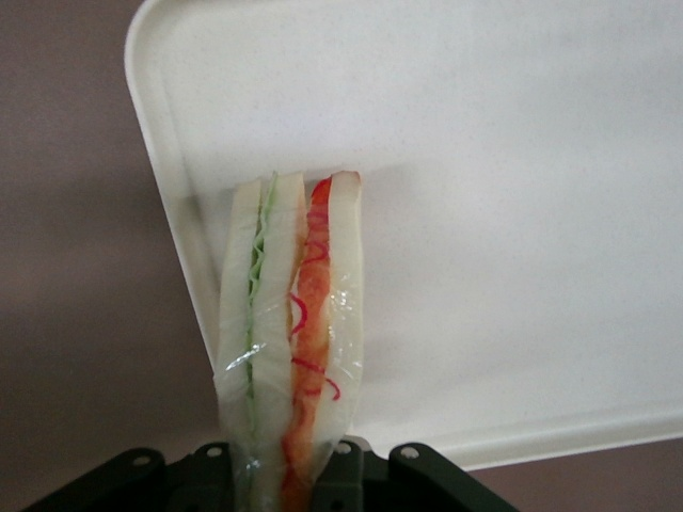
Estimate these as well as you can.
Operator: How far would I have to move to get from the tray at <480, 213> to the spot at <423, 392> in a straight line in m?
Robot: 0.107 m
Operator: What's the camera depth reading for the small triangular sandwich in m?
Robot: 0.123 m
